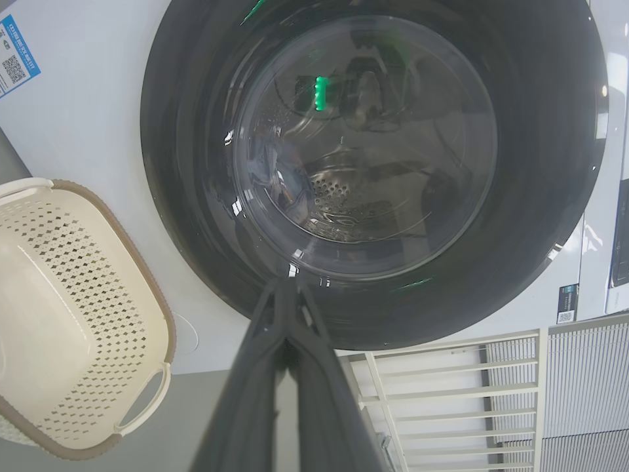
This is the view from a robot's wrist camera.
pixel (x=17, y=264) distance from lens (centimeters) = 41.4
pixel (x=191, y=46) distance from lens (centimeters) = 31.8
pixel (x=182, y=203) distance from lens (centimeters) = 38.4
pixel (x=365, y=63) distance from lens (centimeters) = 35.1
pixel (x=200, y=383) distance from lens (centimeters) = 71.5
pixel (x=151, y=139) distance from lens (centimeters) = 35.8
